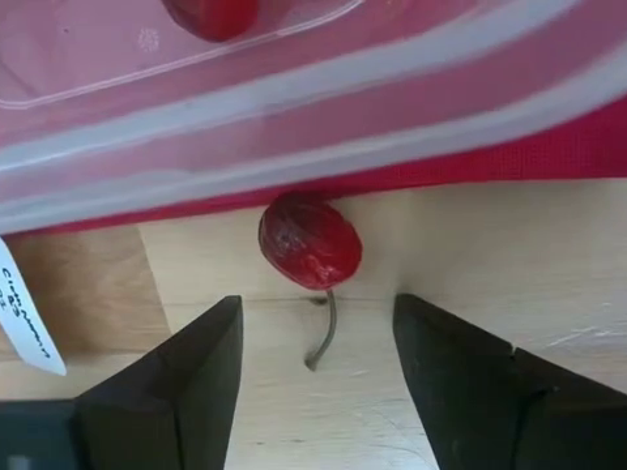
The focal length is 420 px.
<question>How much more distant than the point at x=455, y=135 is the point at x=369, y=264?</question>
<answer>2.1cm</answer>
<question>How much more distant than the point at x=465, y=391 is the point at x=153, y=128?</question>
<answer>2.7cm</answer>
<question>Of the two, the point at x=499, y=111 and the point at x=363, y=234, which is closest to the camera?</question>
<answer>The point at x=499, y=111</answer>
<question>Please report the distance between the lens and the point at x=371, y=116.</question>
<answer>9.2cm</answer>
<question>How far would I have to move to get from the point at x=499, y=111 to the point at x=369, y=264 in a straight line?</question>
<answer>4.5cm</answer>
